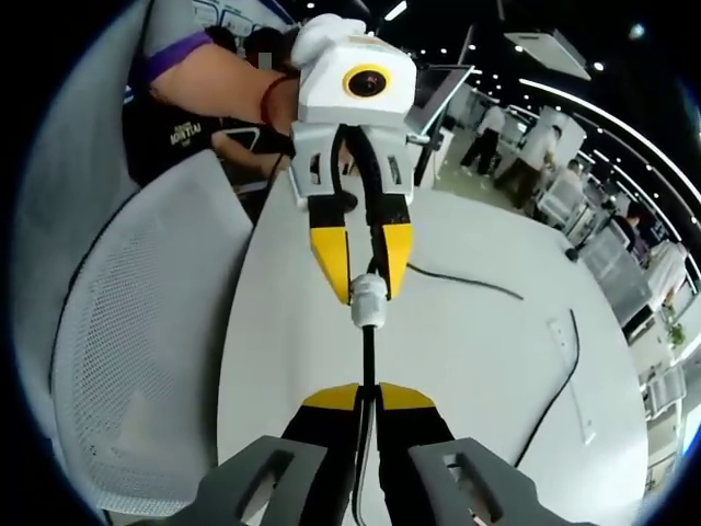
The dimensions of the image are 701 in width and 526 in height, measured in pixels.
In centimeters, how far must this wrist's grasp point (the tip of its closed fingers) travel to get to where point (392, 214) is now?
10.2

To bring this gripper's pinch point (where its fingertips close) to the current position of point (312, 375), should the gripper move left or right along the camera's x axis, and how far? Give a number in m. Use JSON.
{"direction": "left", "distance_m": 0.057}

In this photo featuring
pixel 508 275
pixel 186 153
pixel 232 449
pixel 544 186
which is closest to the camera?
pixel 232 449

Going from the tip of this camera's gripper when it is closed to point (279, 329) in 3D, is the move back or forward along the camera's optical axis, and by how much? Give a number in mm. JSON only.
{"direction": "forward", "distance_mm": 140}

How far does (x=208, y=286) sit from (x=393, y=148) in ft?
0.91

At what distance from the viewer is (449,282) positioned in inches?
15.03

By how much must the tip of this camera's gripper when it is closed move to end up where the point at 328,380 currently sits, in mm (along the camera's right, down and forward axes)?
(-39, 58, 111)

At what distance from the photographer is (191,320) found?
22.3 centimetres

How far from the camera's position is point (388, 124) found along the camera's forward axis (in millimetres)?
145

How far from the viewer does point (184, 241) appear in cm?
23.0

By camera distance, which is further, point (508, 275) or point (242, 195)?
point (242, 195)

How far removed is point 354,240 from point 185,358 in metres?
0.32

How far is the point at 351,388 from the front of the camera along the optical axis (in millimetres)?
97

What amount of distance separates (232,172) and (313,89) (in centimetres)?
86.6

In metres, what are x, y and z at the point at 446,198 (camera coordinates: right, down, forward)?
(0.246, -0.210, 0.609)

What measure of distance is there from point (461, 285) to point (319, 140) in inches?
13.28

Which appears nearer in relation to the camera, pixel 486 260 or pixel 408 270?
pixel 408 270

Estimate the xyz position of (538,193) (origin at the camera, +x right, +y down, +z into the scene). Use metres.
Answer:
(2.476, -1.100, 2.393)

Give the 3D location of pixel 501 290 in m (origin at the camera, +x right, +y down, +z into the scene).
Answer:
(0.278, 0.036, 0.398)

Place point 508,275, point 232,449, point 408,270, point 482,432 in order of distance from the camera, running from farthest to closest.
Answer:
1. point 508,275
2. point 408,270
3. point 482,432
4. point 232,449

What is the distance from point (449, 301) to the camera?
0.35 metres

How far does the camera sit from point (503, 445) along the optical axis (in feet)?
0.66

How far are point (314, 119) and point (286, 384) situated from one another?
0.816ft

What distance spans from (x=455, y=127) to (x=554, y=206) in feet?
11.94

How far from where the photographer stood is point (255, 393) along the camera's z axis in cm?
20.7

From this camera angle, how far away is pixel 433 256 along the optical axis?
1.371ft
